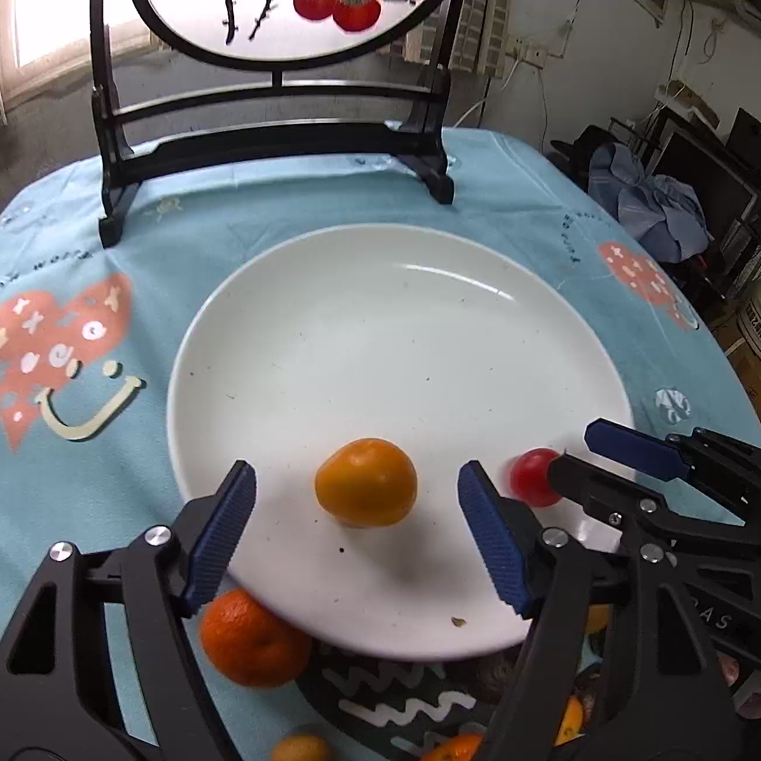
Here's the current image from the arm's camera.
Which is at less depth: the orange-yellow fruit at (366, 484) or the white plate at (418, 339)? The orange-yellow fruit.
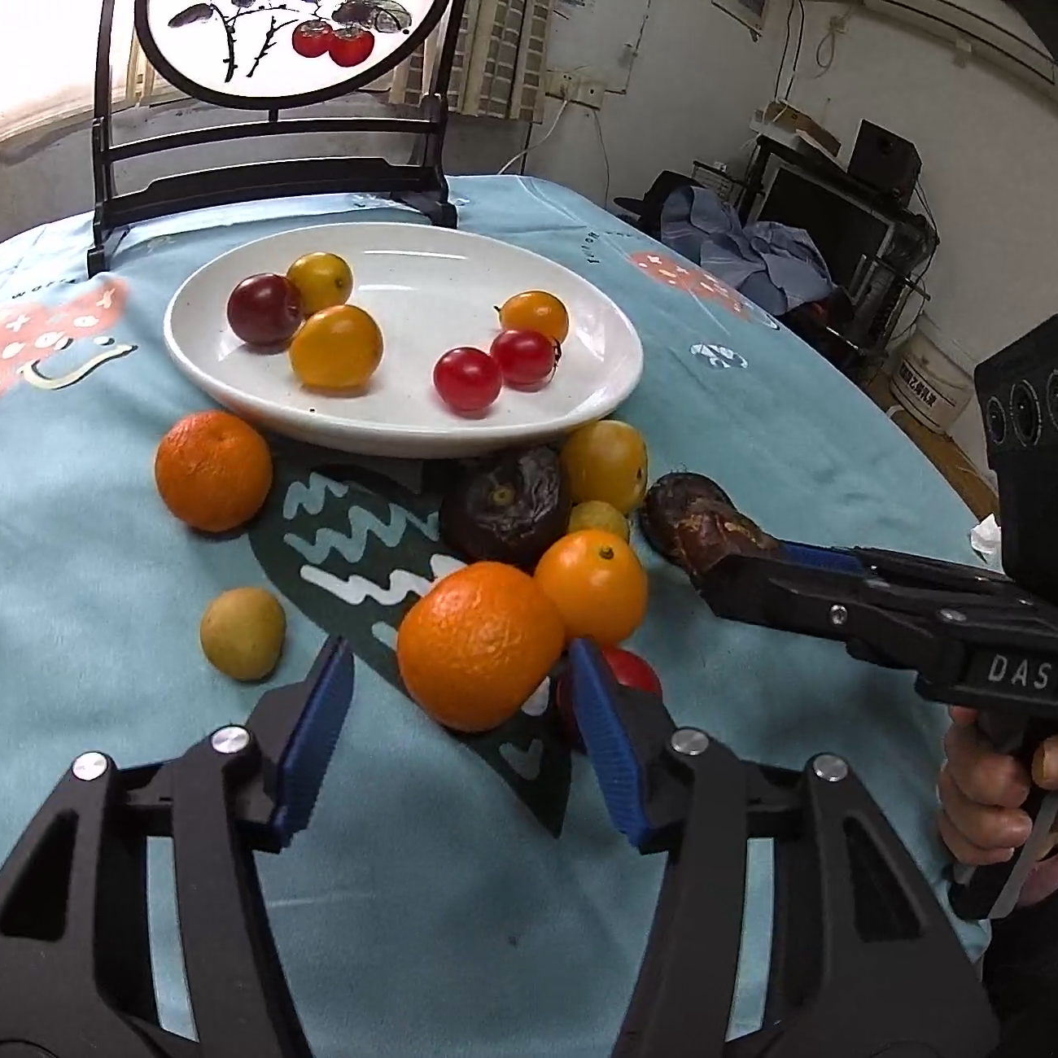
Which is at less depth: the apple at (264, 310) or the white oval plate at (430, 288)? The apple.
